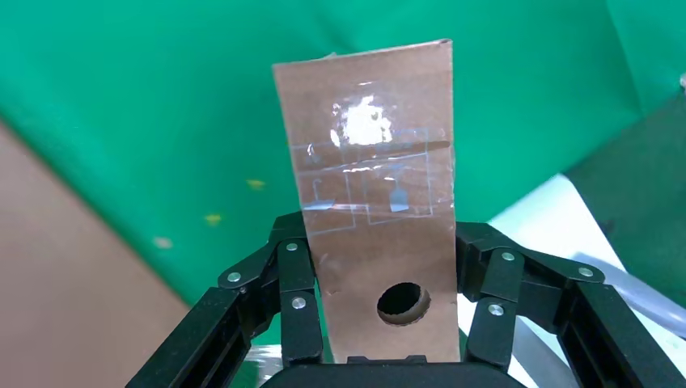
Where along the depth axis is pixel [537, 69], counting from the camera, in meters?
0.400 meters

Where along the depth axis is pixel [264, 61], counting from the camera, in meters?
0.344 meters

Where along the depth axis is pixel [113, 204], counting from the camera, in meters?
0.359 meters

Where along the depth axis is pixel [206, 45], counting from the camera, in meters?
0.328 meters

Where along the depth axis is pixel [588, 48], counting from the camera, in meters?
0.404 meters

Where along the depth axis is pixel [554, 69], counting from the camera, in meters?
0.404 meters

